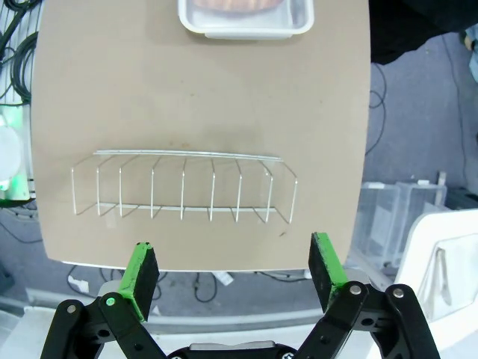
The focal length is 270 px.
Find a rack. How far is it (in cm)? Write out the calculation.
Location: (269, 187)
Endpoints: (182, 219), (185, 151)
Size in the image = √((185 − 182)² + (219 − 151)²) = 68 px
True size ≈ 11.2 cm
Depth = focal length × true size ÷ size in the image = 270 × 11.2 ÷ 68 = 44.5 cm
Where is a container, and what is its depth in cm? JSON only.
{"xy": [284, 19], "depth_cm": 38.3}
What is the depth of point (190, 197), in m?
0.43
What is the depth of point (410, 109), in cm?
138.7
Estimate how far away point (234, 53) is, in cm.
39.0
